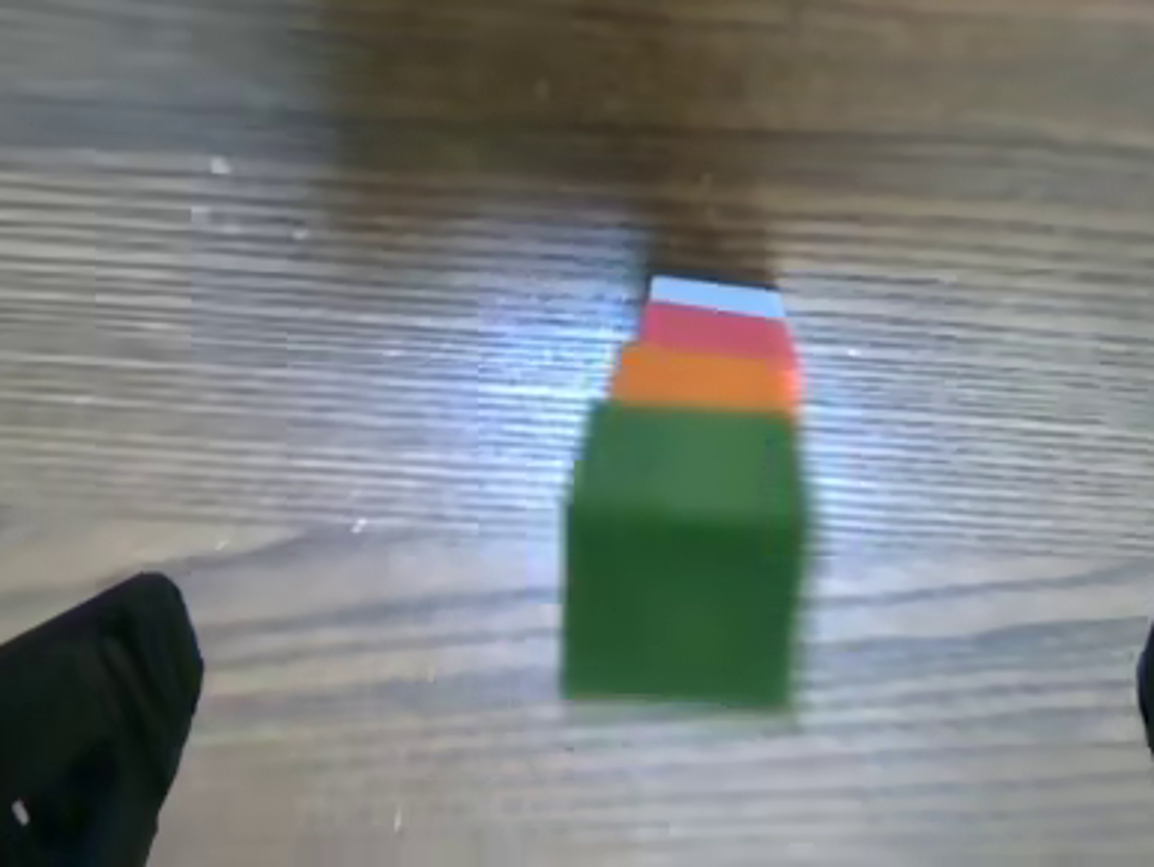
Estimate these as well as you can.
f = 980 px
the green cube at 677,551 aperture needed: 2.5 cm.
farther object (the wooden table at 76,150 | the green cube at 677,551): The wooden table.
